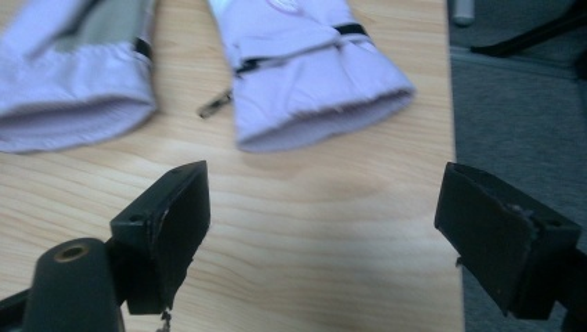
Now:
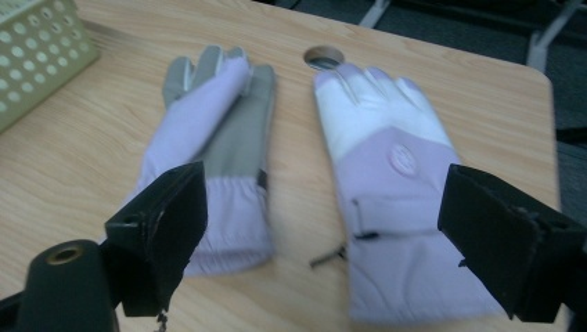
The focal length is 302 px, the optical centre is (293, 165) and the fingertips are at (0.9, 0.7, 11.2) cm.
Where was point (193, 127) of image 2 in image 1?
[53, 2]
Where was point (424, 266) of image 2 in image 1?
[304, 78]
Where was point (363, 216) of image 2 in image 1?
[242, 50]
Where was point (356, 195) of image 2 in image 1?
[237, 39]
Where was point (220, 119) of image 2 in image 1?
[91, 0]
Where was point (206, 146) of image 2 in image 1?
[76, 25]
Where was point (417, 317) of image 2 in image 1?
[294, 114]
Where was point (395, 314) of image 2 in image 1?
[274, 121]
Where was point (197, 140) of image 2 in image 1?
[61, 15]
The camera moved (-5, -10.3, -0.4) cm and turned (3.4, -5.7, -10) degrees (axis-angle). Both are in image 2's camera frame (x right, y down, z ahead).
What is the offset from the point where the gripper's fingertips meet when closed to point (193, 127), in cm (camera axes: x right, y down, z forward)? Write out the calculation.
Same point in image 1: (53, 2)
Lens distortion: small
With the camera's turn undone = (53, 2) rotated by (-3.4, 5.7, 10) degrees = (131, 1)
Parallax in y = 1 - 127 = -126 px
Pixels from centre = 1 - 165 = -164 px
Depth = (focal length * move down - pixels from centre * move ahead) / parallax = (302 * (-10.3) - (-164) * (-0.4)) / (-126) = (-3110.6 - 65.6) / (-126) = -3176.2 / (-126) = 25.2 cm
Right of the camera = (x - centre x) * depth / focal length = (193 - 293) * 25.2 / 302 = -8.3 cm
Down from the camera = (y - centre y) * depth / focal length = (127 - 165) * 25.2 / 302 = -3.2 cm
From the fingertips = (right, down, depth) - fingertips = (-8.3, -3.2, 25.2) - (0.9, 0.7, 11.2) = (-9.2, -3.9, 14.0) cm
Is that point where the fingertips would close? no
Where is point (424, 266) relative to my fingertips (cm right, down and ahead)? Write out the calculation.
Same point in image 1: (304, 78)
Lens distortion: small
With the camera's turn undone = (304, 78) rotated by (-3.4, 5.7, 10) degrees = (347, 102)
Parallax in y = 102 - 266 = -164 px
Pixels from centre = 102 - 165 = -63 px
Depth = (focal length * move down - pixels from centre * move ahead) / parallax = (302 * (-10.3) - (-63) * (-0.4)) / (-164) = (-3110.6 - 25.2) / (-164) = -3135.8 / (-164) = 19.1 cm
Right of the camera = (x - centre x) * depth / focal length = (424 - 293) * 19.1 / 302 = 8.3 cm
Down from the camera = (y - centre y) * depth / focal length = (266 - 165) * 19.1 / 302 = 6.4 cm
From the fingertips = (right, down, depth) - fingertips = (8.3, 6.4, 19.1) - (0.9, 0.7, 11.2) = (7.4, 5.7, 7.9) cm
Is that point where the fingertips would close? no
